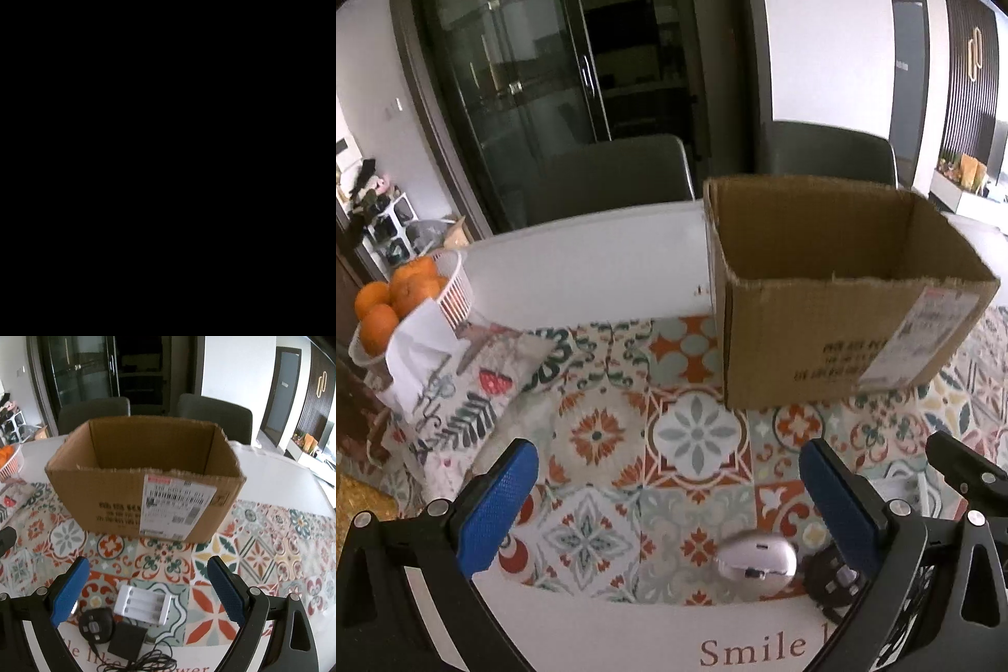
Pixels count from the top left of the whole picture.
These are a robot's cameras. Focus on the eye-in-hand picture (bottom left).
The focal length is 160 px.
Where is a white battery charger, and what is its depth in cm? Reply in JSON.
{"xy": [143, 605], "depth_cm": 20.5}
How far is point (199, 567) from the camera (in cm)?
24.1
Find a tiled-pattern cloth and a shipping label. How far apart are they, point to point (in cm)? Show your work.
Tiled-pattern cloth: pixel (262, 543), depth ~ 25.6 cm
Shipping label: pixel (177, 504), depth ~ 18.1 cm
Gap across the image ~ 20.8 cm
Depth gap = 25.6 - 18.1 = 7.5 cm
Straight-line distance = sqrt(gap across the image**2 + depth gap**2) = sqrt(20.8**2 + 7.5**2) = 22.1 cm
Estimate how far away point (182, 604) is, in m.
0.208
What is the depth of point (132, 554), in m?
0.258
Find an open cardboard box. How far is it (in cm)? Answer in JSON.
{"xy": [146, 491], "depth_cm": 17.0}
